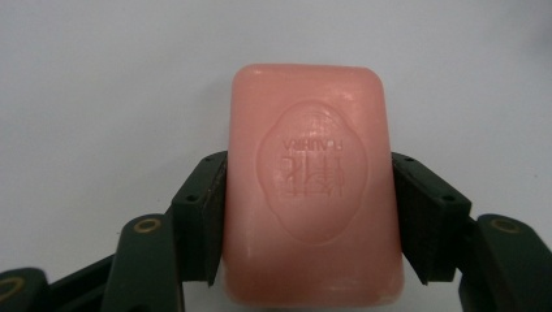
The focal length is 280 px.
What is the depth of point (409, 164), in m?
0.084
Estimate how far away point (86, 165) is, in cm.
11.4
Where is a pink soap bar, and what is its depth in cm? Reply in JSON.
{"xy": [311, 250], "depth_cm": 7.2}
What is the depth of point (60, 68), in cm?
12.6
